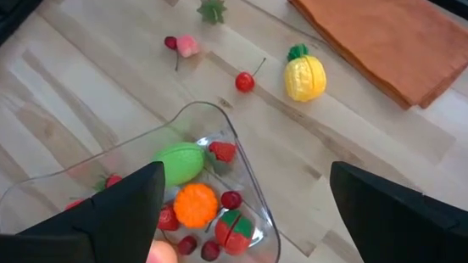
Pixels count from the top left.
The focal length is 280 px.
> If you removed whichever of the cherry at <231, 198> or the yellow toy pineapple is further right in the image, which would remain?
the cherry
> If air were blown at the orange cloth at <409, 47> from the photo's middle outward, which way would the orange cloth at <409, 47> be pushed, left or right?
right
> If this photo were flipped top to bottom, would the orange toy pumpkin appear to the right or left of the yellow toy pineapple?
left
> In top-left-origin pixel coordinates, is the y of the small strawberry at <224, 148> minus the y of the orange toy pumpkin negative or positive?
negative
